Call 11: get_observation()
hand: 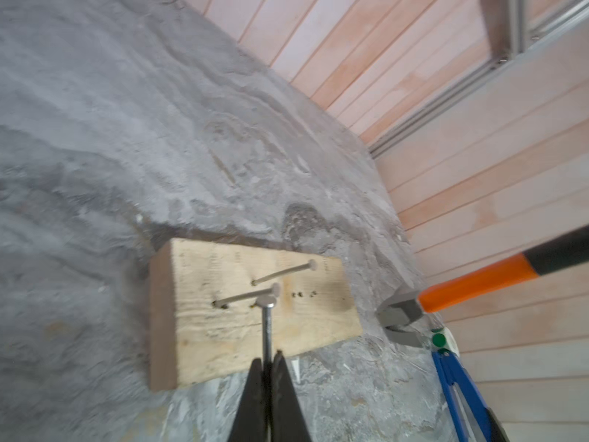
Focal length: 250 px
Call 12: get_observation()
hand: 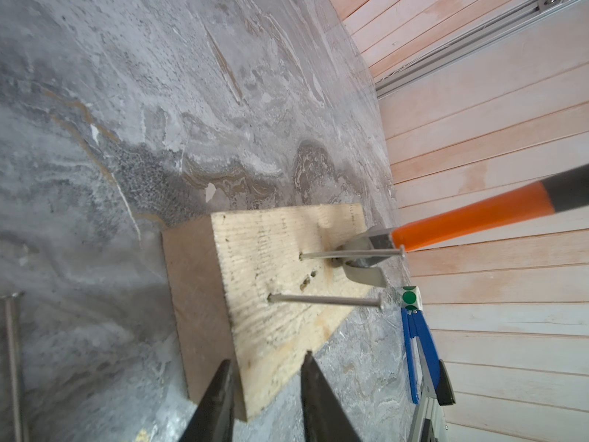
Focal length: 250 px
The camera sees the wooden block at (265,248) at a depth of 4.7 inches.
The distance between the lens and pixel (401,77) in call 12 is 27.3 inches.
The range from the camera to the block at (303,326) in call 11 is 7.8 inches.
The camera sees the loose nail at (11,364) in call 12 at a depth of 2.6 inches.
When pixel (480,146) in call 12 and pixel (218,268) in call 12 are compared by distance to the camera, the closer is pixel (218,268) in call 12.
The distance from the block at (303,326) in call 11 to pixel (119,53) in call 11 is 11.3 inches.
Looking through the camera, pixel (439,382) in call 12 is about 17.2 inches away.
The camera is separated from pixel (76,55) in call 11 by 7.4 inches.
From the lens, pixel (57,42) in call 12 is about 3.6 inches away.
